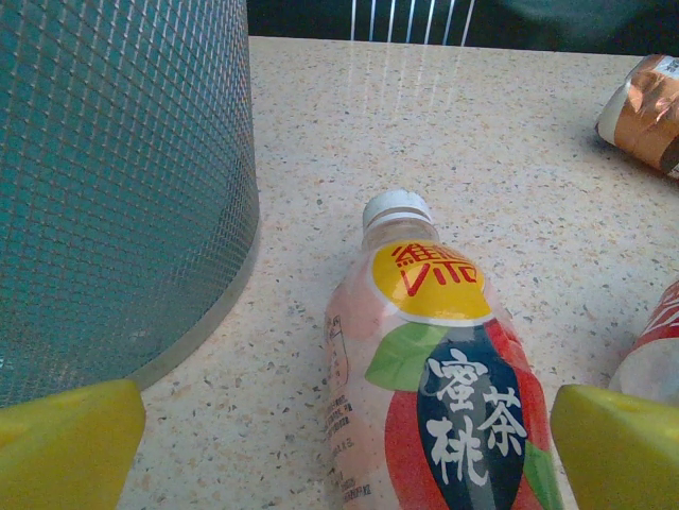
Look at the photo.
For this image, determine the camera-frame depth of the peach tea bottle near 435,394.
10.2 cm.
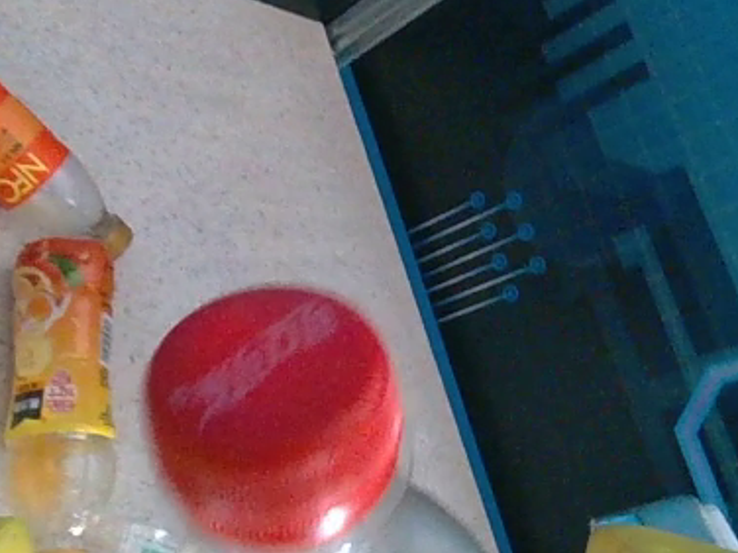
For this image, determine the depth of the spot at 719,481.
72.5 cm.
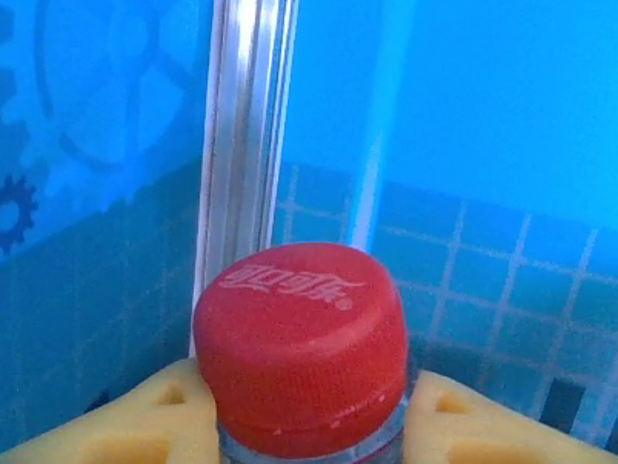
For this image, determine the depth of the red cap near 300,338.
7.6 cm.
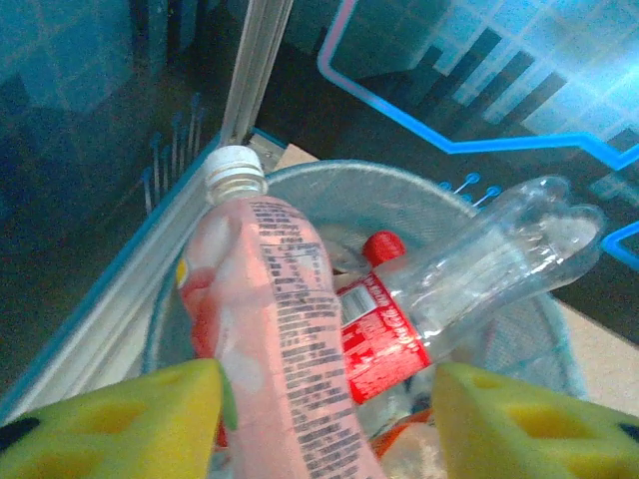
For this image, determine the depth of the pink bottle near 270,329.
14.2 cm.
